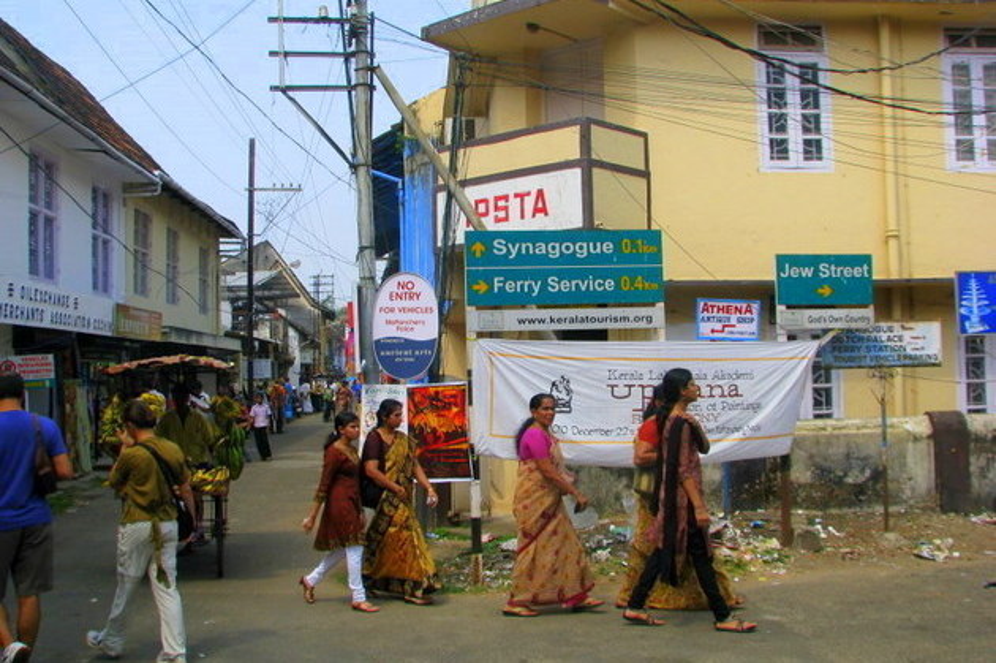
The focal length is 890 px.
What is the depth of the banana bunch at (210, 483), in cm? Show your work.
Endpoints: (190, 480), (230, 480)
True size ≈ 35.3 cm
Apparent size = 230 - 190 = 40 px
Distance from the camera = focal length * true size / apparent size = 890 * 35.3 / 40 = 785.4 cm
